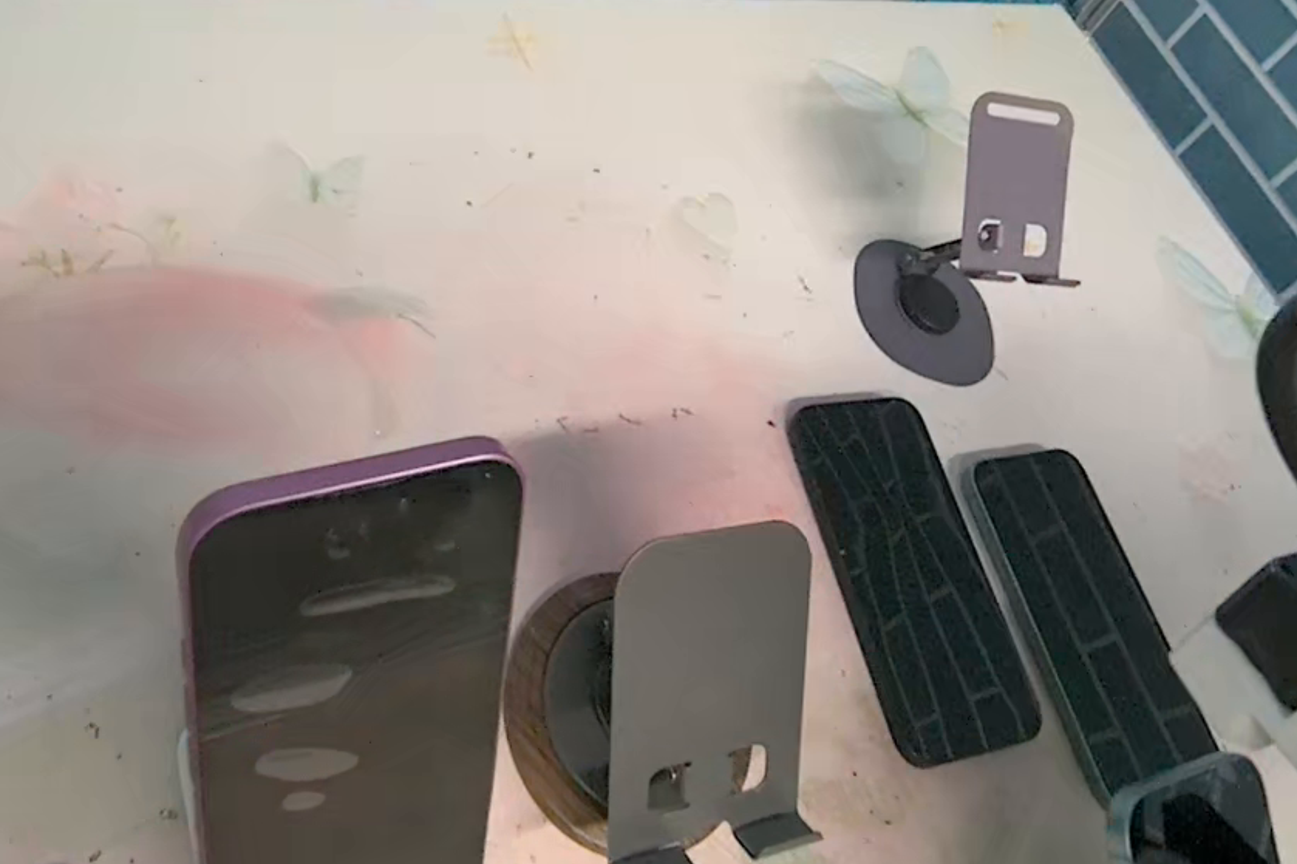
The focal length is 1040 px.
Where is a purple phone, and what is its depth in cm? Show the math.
Location: (345, 704)
Opposite edges: (193, 734), (497, 715)
Apparent span = √((497 - 193)² + (734 - 715)²) = 305 px
Physical span ≈ 7.1 cm
Distance from the camera = focal length × physical span / apparent span = 1040 × 7.1 / 305 = 24.2 cm
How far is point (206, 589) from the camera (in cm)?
19.7
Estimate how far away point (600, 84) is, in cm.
54.3
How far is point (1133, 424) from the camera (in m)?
0.553
